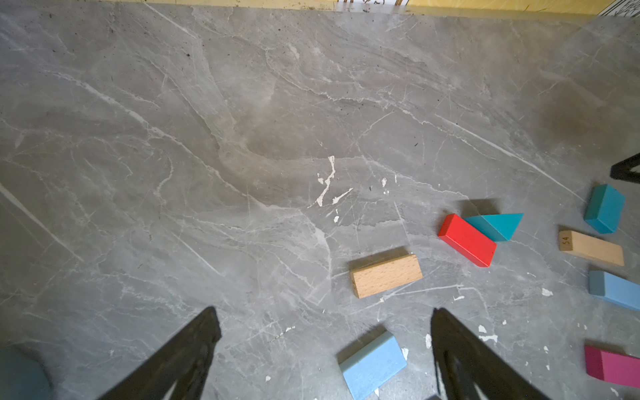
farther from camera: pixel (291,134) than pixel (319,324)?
Yes

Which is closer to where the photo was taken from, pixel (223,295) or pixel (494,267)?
Pixel (223,295) is nearer the lens.

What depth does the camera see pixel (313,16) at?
Its depth is about 0.317 meters.

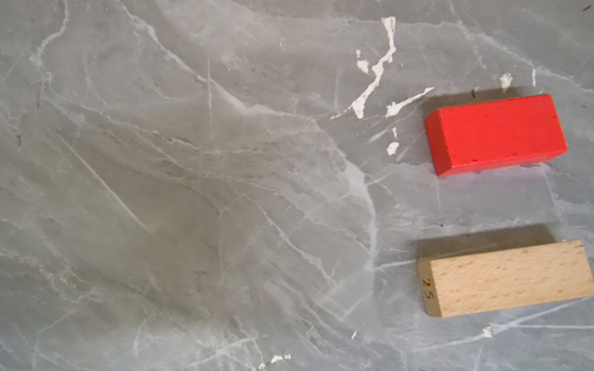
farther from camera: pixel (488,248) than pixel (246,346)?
Yes

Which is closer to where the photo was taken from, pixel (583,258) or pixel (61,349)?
Pixel (61,349) is nearer the lens.

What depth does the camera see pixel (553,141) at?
Its depth is about 0.211 meters.

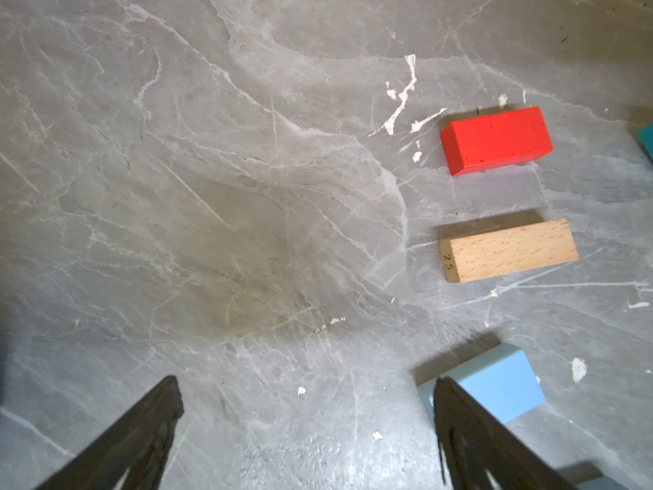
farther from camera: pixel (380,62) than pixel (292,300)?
Yes

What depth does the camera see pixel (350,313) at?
Its depth is about 0.169 meters.

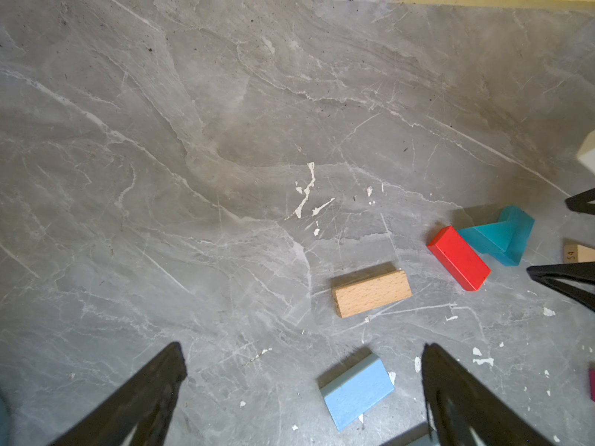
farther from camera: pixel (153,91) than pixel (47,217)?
Yes

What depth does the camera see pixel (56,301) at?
Its depth is about 0.211 meters.

